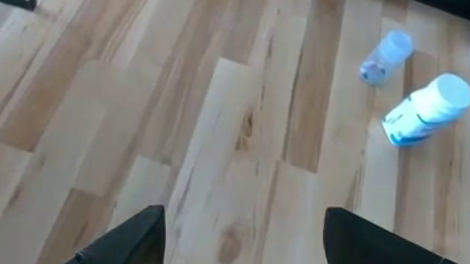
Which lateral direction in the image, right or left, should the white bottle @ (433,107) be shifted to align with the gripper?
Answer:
left
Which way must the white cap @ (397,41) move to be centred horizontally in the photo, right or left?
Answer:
left
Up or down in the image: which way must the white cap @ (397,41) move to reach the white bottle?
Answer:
down
